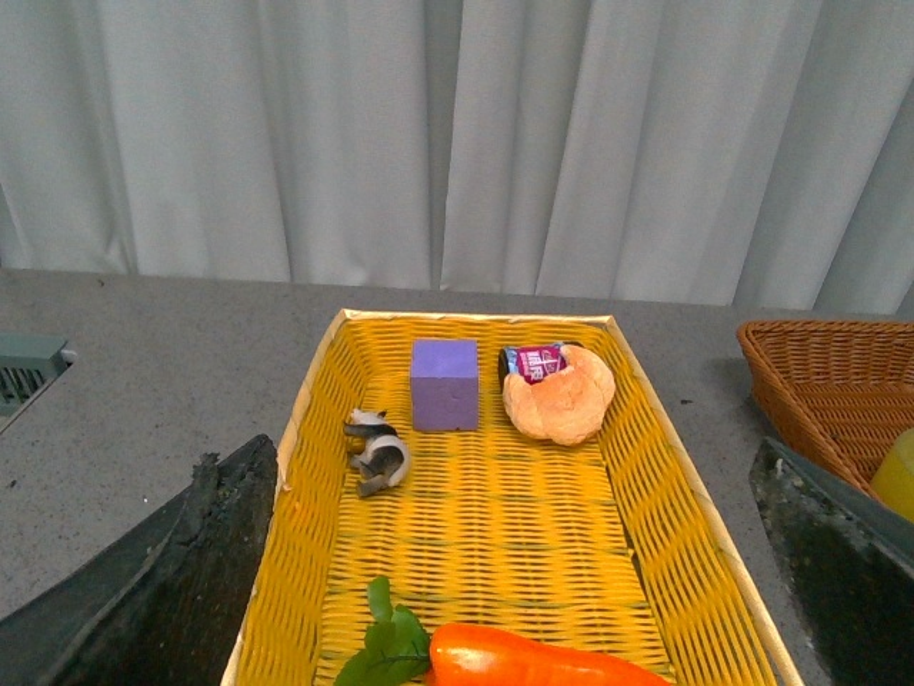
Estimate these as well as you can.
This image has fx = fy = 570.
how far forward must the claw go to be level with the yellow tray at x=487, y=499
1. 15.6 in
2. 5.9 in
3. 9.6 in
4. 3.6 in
3. 9.6 in
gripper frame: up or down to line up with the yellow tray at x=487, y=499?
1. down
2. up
1. down
